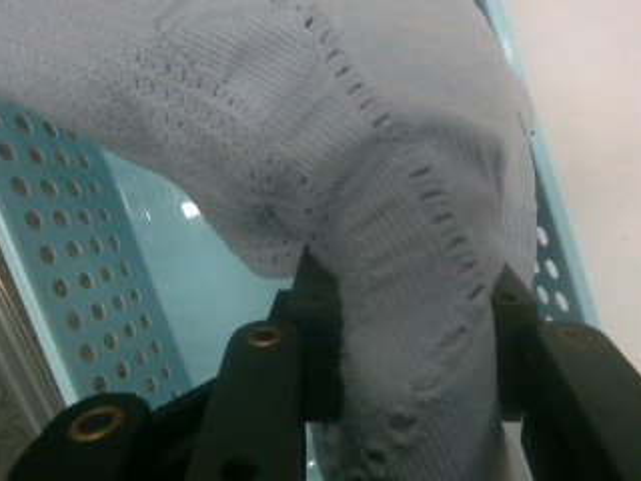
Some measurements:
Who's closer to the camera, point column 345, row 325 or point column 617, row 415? point column 617, row 415
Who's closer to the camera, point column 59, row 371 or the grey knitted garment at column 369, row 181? grey knitted garment at column 369, row 181
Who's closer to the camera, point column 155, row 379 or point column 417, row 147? point column 417, row 147
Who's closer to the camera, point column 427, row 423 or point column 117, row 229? point column 427, row 423
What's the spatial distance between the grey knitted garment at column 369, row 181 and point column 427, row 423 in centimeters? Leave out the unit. 4.5
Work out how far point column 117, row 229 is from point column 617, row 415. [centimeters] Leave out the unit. 24.1
